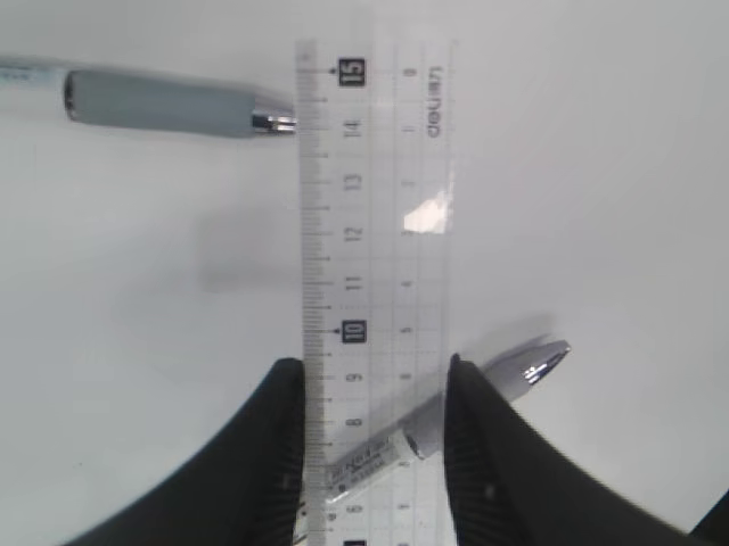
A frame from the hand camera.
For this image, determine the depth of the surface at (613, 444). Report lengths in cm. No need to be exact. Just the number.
19
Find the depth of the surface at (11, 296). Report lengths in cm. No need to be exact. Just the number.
15
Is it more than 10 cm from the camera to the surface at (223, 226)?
yep
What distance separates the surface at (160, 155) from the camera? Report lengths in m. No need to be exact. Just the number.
0.14
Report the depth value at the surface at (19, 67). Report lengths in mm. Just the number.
129
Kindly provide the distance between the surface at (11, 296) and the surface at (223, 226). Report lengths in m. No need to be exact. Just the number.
0.06
